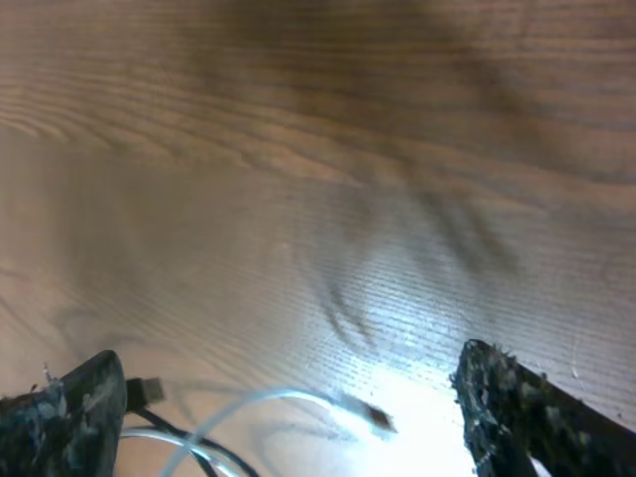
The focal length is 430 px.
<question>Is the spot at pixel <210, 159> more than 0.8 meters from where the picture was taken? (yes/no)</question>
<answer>no</answer>
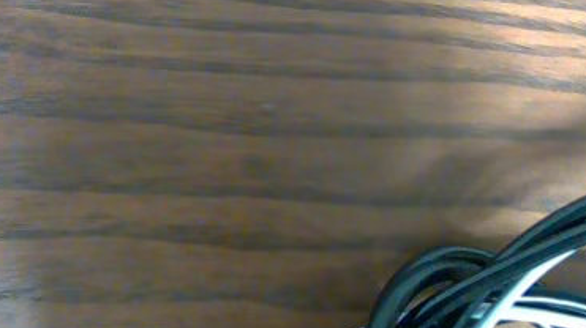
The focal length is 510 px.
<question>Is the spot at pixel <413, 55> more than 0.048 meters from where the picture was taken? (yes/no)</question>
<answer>yes</answer>
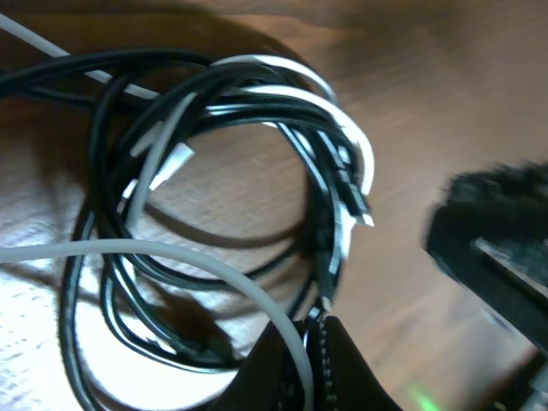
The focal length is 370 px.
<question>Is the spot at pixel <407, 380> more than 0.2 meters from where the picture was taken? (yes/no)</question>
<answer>yes</answer>
